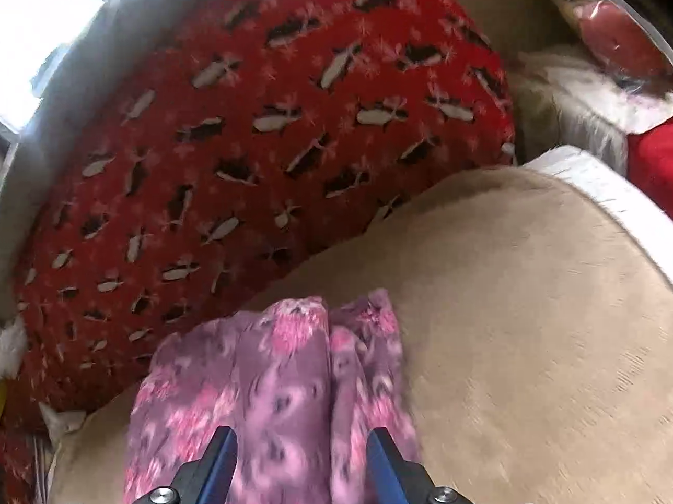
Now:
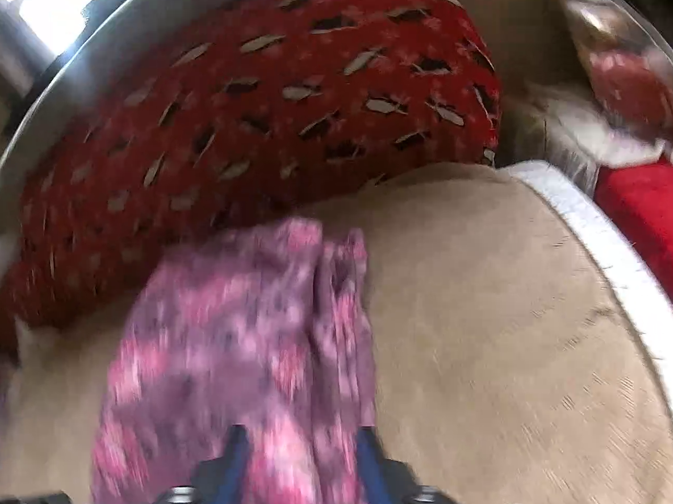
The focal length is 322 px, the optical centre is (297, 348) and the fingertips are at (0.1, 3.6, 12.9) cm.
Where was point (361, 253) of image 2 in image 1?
[390, 323]
